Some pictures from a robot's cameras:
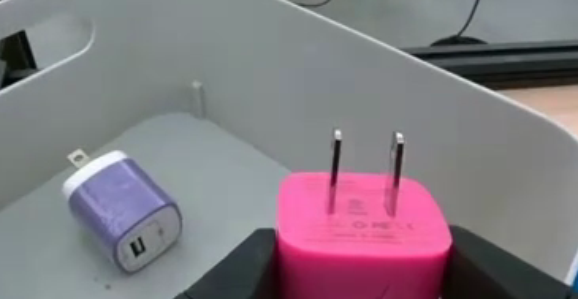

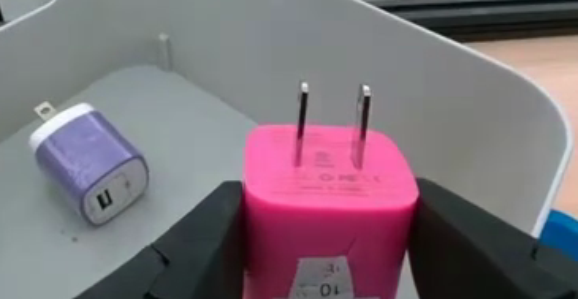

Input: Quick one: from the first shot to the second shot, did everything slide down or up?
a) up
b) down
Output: a
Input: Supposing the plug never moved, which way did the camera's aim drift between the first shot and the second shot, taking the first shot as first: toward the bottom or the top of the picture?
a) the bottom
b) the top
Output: a
